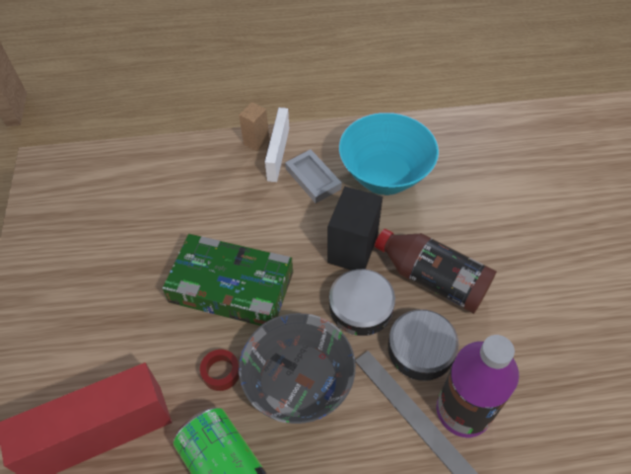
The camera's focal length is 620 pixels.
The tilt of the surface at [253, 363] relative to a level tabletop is 65°.
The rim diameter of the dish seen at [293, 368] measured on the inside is 134 mm.
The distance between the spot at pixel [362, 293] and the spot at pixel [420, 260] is 87 mm.
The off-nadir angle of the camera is 34°.
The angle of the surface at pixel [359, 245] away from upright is 0°.
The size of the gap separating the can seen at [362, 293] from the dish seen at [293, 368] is 23 mm.
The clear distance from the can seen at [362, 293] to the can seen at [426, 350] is 11 mm.
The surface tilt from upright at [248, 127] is 0°.
